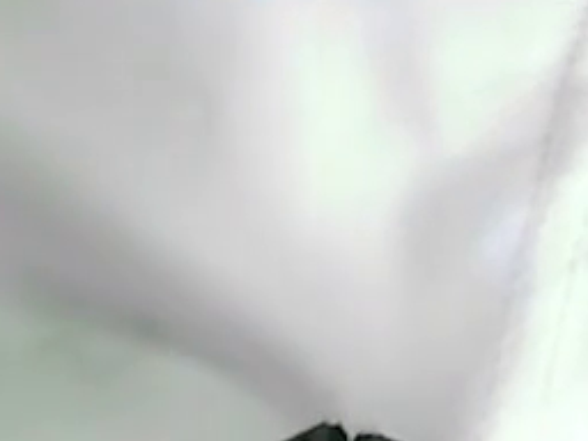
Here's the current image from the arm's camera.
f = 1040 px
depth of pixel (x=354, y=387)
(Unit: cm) 14
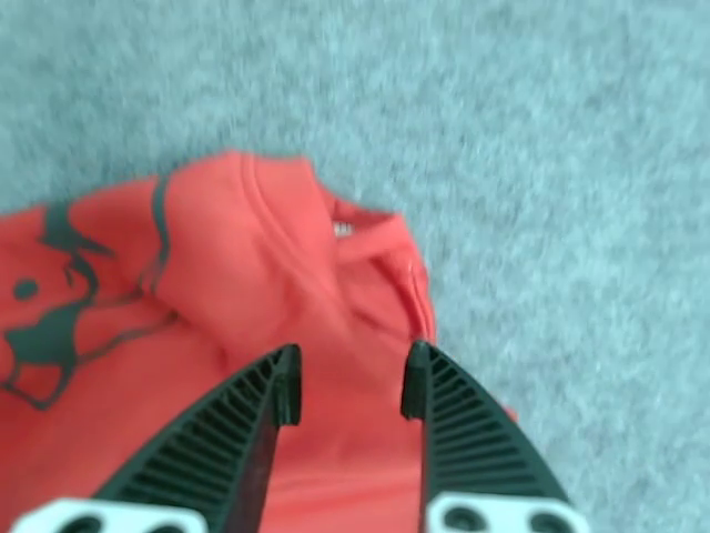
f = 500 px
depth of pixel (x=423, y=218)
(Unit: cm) 19
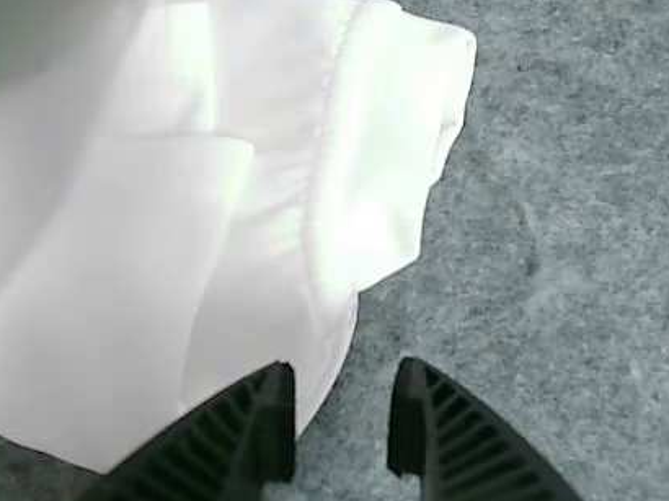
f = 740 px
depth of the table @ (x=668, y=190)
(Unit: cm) 18
